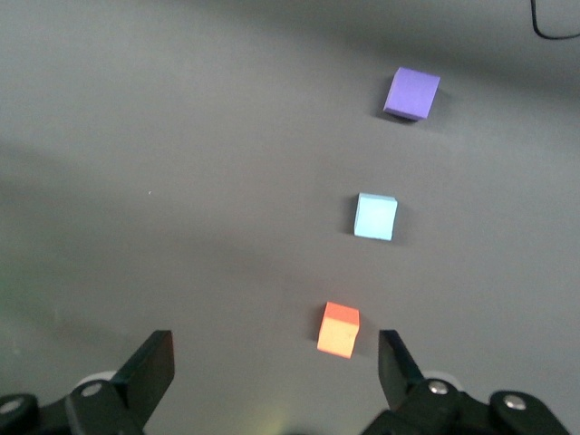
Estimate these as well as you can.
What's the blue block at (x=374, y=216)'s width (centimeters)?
6.3 cm
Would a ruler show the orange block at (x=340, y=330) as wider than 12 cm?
no
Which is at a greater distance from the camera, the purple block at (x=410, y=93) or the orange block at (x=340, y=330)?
the orange block
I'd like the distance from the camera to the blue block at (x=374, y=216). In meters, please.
0.567 m
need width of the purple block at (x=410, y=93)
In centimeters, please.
6.5 cm
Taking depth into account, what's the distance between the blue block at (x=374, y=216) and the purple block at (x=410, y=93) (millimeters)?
193 mm
